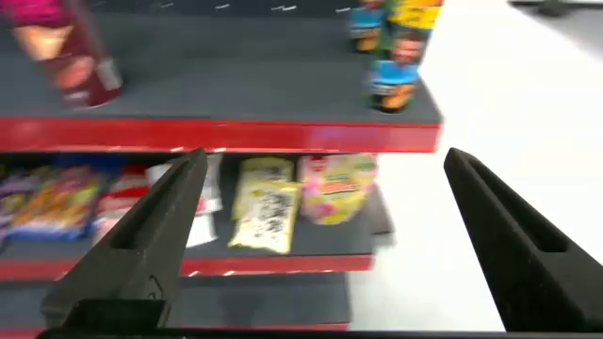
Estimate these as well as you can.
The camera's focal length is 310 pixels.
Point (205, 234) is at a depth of 28.5 inches.
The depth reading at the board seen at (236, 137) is 15.3 inches.
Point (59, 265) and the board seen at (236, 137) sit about 23.7 inches from each other.
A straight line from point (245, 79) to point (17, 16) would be 9.4 inches long.
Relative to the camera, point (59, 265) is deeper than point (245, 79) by 9.8 inches.
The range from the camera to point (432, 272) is 50.2 inches.
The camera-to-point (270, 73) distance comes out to 17.8 inches.
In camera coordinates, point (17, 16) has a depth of 11.5 inches.
